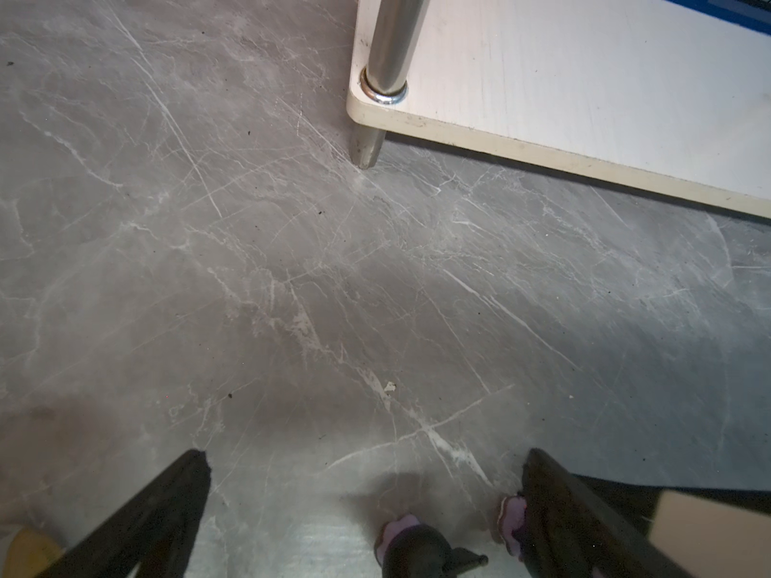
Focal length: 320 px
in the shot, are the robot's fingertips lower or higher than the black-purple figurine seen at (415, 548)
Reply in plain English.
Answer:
In the shot, the robot's fingertips appear higher than the black-purple figurine seen at (415, 548).
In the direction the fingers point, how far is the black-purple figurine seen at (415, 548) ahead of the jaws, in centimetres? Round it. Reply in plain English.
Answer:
Along the gripper's pointing direction, the black-purple figurine seen at (415, 548) lies ahead of the fingertips by 2 cm.
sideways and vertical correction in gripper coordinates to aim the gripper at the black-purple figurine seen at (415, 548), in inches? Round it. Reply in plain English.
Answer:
To center the black-purple figurine seen at (415, 548) on the tool axis, the gripper moves 1 in to the right and 3 in down.
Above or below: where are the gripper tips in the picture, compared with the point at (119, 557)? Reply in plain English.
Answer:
In the picture, the gripper tips are above the point at (119, 557).
